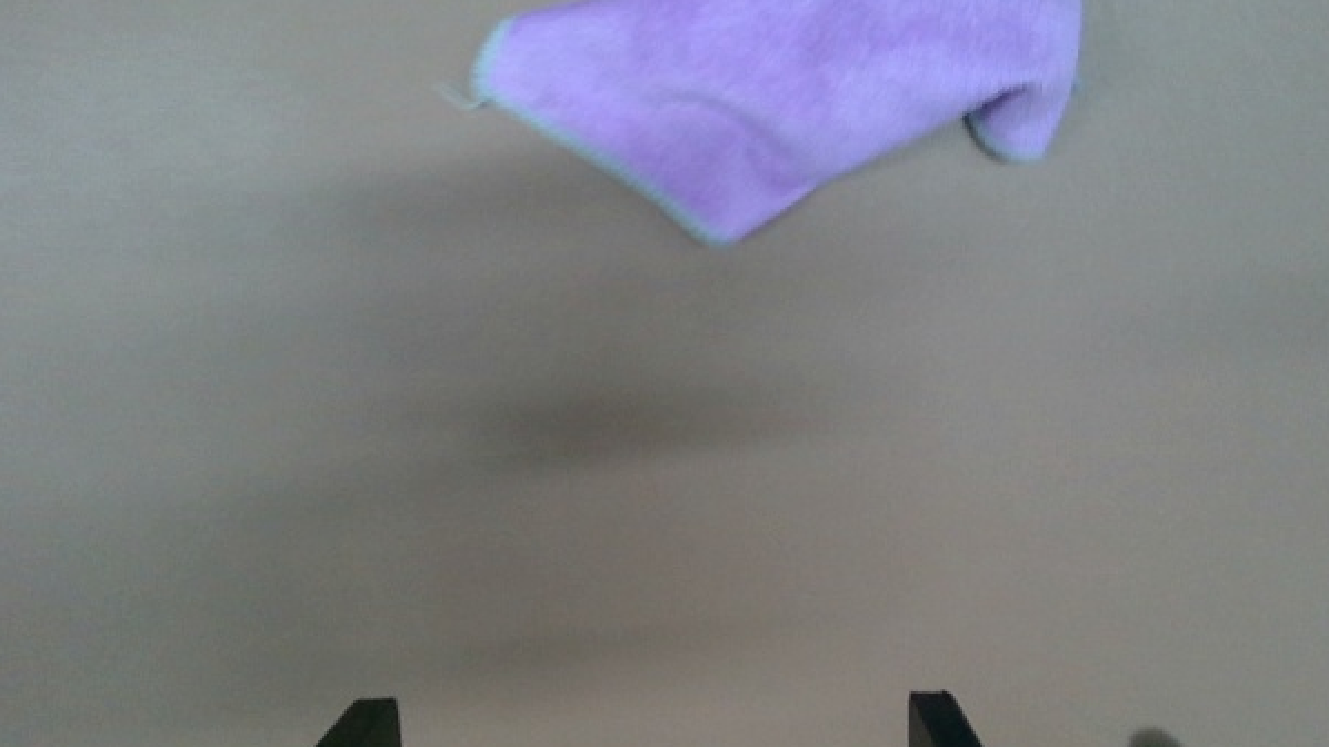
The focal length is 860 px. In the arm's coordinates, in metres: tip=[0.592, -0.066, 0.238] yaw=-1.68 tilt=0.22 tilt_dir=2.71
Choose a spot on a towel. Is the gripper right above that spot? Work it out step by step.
Towel: at (910, 10)
Spot straight below the gripper: (721, 352)
Error right in the picture ≈ 0.074 m
Error up in the picture ≈ 0.141 m
Picture right, in the arm's axes = (cos(yaw), sin(yaw)) = (cos(-1.68), sin(-1.68)) = (-0.109, -0.994)
Picture up, in the arm's axes = (-sin(yaw), cos(yaw)) = (0.994, -0.109)
Move = error right · picture right + error up · picture up = 0.074 · (-0.109, -0.994) + 0.141 · (0.994, -0.109) = (0.132, -0.089) m
Goal = tip + move = (0.592, -0.066) + (0.132, -0.089) = (0.724, -0.155) m
Distance to move = √(0.132² + (-0.089)²) = 0.159 m
Lined up (within 0.02 m)? 0.159 ≥ 0.02, so no
